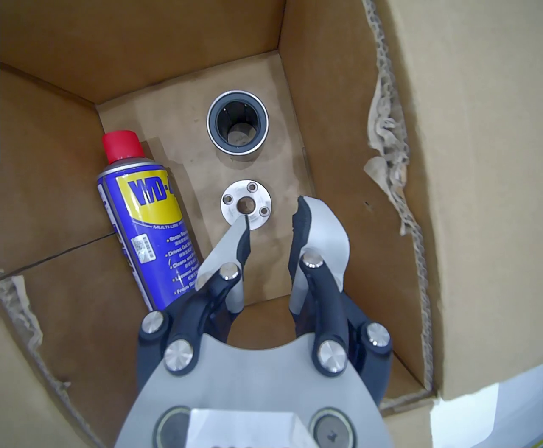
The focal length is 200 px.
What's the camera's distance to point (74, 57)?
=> 14.7 centimetres
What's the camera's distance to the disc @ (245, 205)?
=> 22.8 centimetres
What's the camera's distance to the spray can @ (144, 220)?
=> 18.3 centimetres
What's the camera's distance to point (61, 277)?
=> 14.0 centimetres
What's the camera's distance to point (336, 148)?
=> 15.4 centimetres
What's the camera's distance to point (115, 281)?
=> 18.7 centimetres
